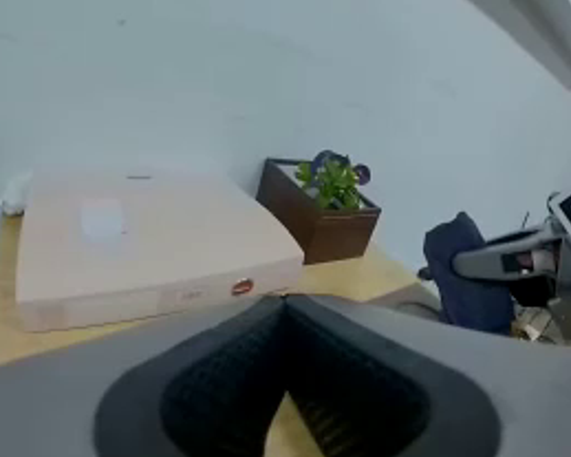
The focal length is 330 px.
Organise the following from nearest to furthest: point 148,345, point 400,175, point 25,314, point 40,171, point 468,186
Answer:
point 148,345
point 25,314
point 40,171
point 400,175
point 468,186

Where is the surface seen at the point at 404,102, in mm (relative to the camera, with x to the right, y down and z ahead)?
(290, -292, 733)

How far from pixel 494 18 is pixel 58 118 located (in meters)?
1.121

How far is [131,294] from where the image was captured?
0.320m

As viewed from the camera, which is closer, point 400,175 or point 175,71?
point 175,71

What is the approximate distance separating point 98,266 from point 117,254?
1.03 inches

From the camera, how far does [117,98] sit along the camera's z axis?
0.423 meters

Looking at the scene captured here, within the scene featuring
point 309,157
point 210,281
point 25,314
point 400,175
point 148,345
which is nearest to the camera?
point 148,345

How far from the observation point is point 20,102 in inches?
14.07

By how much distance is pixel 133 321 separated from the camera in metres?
0.344

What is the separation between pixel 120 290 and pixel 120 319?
0.042 m

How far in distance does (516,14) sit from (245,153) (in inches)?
40.22

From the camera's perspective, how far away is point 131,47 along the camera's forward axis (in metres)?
0.392

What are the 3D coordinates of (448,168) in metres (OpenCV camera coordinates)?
(0.528, -0.173, 1.006)

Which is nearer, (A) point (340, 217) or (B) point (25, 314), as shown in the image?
(B) point (25, 314)

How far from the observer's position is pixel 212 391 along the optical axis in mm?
84

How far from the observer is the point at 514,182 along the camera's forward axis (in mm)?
1437

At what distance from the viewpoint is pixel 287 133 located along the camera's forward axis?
2.008 feet

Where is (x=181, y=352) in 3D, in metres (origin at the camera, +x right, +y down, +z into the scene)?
(-0.025, 0.031, 0.082)

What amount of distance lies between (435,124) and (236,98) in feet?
1.978

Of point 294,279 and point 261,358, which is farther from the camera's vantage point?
point 294,279

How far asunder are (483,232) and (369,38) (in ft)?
4.170

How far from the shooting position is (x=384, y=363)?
7.7 centimetres
